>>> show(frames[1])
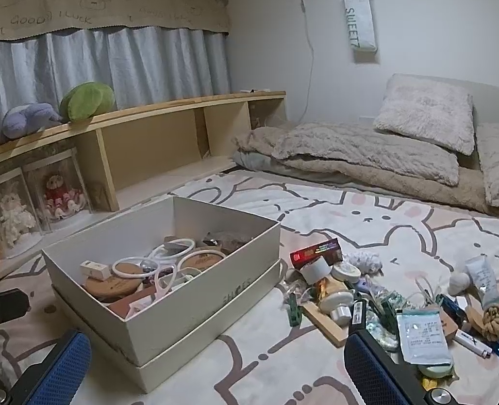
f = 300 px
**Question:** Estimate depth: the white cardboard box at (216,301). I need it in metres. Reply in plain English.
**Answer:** About 0.37 meters from the camera.

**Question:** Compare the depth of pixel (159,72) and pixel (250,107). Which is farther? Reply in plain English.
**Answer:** That would be pixel (250,107).

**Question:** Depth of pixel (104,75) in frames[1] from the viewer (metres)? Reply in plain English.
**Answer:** Around 1.02 meters.

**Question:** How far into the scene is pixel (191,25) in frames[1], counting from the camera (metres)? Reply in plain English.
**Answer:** I'd estimate 1.30 meters.

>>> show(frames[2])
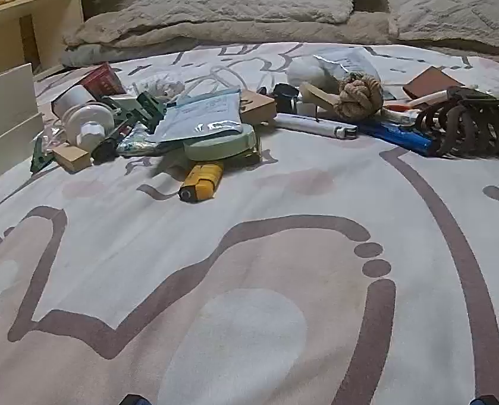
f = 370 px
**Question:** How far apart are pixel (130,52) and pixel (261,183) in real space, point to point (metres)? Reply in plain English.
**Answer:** About 0.90 meters, straight-line.

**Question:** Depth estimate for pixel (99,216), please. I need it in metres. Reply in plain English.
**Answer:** It's 0.22 meters away.

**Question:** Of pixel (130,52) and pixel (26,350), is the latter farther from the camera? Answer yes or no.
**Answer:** no

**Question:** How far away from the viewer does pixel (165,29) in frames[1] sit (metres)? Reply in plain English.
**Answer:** Roughly 1.20 meters from the viewpoint.

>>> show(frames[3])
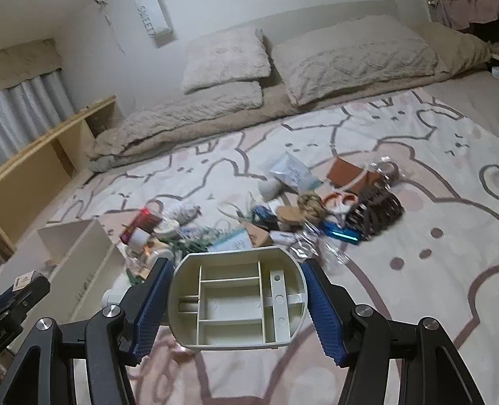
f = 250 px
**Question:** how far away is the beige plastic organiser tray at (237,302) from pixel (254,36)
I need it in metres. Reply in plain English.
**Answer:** 1.14 meters or so.

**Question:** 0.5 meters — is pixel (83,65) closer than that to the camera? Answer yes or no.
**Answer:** no

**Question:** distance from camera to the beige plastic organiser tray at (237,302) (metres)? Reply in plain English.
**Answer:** Close to 0.11 meters.

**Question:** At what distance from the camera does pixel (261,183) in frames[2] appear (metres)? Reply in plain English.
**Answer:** Approximately 0.22 meters.

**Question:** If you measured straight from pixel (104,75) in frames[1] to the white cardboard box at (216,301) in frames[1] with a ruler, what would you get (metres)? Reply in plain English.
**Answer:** I get 1.05 meters.

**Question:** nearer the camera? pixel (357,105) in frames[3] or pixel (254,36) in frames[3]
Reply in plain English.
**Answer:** Pixel (357,105) in frames[3] is closer.

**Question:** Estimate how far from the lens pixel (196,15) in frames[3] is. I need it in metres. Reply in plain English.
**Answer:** Depth: 0.96 meters.

